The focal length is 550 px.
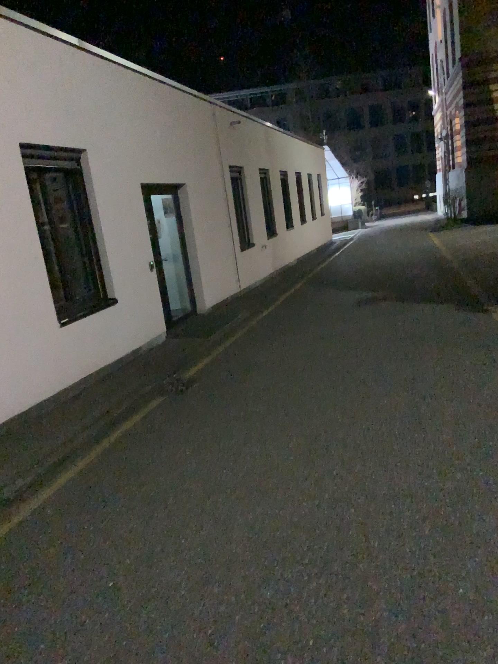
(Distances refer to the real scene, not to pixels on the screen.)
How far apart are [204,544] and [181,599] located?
1.25 feet

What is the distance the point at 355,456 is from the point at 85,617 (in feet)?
5.78

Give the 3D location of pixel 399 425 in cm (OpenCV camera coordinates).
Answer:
(103, 68, 372)

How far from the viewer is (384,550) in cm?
242

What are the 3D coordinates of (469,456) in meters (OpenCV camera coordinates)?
(1.27, 0.75, 3.13)

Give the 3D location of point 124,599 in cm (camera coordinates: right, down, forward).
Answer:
(-53, 119, 237)

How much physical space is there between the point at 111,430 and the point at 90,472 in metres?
0.77

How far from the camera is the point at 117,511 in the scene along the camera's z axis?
3.17 meters

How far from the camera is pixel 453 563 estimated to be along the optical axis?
2.26 m

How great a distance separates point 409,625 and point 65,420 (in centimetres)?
367

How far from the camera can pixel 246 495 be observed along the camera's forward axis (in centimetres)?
310

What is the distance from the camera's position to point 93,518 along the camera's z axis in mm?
3127

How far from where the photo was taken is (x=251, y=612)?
7.09 feet

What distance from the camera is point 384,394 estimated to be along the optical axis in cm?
438

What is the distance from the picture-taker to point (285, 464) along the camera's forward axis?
11.2ft

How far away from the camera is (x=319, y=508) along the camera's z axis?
2.84m
